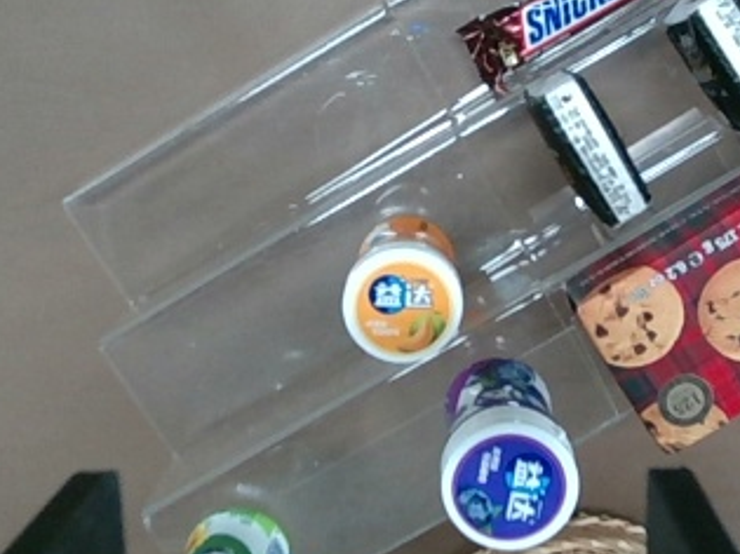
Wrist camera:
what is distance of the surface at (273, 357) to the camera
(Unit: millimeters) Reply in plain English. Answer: From where the picture was taken, the surface at (273, 357) is about 601 millimeters away.
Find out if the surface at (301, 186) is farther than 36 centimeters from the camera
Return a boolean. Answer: True
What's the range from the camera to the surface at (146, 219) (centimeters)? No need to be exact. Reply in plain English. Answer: The surface at (146, 219) sits 59 centimeters from the camera.
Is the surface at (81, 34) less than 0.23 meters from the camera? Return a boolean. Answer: False
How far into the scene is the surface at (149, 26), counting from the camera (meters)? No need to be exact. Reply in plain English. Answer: In this image, the depth of the surface at (149, 26) is roughly 0.57 meters.
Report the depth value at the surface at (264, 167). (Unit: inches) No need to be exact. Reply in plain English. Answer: From where the picture was taken, the surface at (264, 167) is about 23 inches away.
